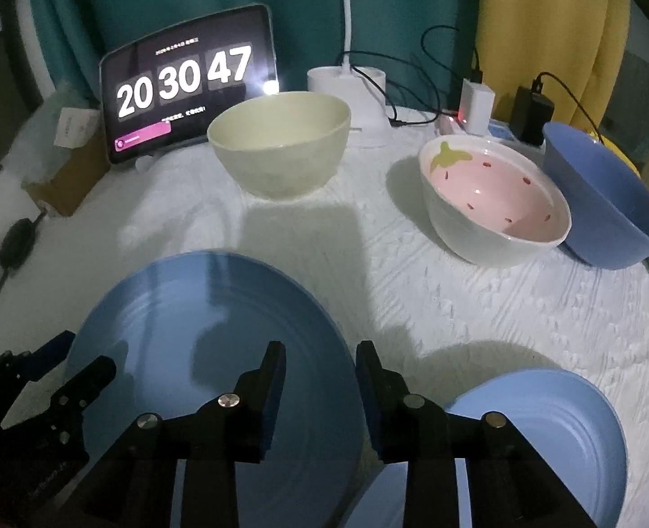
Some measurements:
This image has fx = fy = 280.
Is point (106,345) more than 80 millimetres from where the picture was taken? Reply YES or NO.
YES.
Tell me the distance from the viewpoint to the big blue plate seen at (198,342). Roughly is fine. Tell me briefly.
Depth: 151 millimetres.
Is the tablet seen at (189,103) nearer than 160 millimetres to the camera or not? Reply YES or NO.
NO.
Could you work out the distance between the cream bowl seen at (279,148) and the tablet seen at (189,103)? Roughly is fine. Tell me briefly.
approx 211 millimetres
